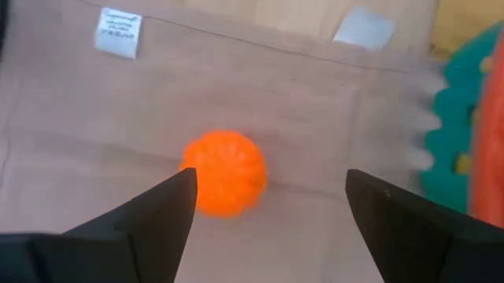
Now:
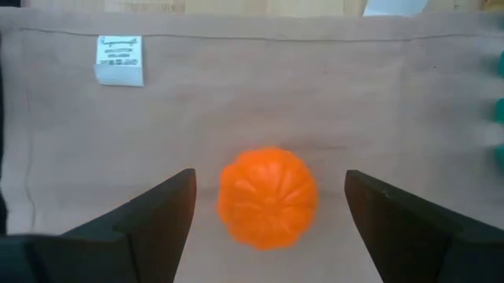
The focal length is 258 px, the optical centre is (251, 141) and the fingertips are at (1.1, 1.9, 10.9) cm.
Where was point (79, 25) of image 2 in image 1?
out of view
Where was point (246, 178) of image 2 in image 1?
[205, 153]
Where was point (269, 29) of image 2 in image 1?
[255, 34]
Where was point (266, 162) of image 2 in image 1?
[226, 143]
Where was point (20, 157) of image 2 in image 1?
[6, 101]
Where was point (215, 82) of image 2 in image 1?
[198, 69]
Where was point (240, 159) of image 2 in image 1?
[205, 137]
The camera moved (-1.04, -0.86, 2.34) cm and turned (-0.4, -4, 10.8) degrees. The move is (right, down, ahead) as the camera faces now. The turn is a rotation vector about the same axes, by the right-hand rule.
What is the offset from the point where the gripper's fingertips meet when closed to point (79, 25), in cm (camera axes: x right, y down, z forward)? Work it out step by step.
In image 1: out of view, so can't triangulate
Depth ≈ 14.6 cm
Right of the camera ≈ -9.8 cm
Down from the camera ≈ -6.7 cm
From the fingertips = (right, down, depth) - fingertips = (-9.8, -6.7, 14.6) - (1.1, 1.9, 10.9) = (-10.9, -8.6, 3.7) cm
Would the fingertips close on that exact spot? no
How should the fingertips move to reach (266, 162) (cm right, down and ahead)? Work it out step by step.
In image 1: (226, 143)
Lens distortion: small
Corrected for the turn = (226, 143) rotated by (0.4, 4, -10.8) degrees = (245, 144)
Shift in x = 245 - 266 = -21 px
Pixels from centre = 245 - 251 = -6 px
Depth = (focal length × move right - pixels from centre × move ahead) / shift = (258 × (-1.04) - (-6) × 2.34) / (-21) = (-268.32 - (-14.04)) / (-21) = -254.28 / (-21) = 12.1 cm
Right of the camera = (x - centre x) × depth / focal length = (266 - 251) × 12.1 / 258 = 0.7 cm
Down from the camera = (y - centre y) × depth / focal length = (162 - 141) × 12.1 / 258 = 1.0 cm
From the fingertips = (right, down, depth) - fingertips = (0.7, 1.0, 12.1) - (1.1, 1.9, 10.9) = (-0.4, -0.9, 1.2) cm
Would the fingertips close on that exact spot? maybe
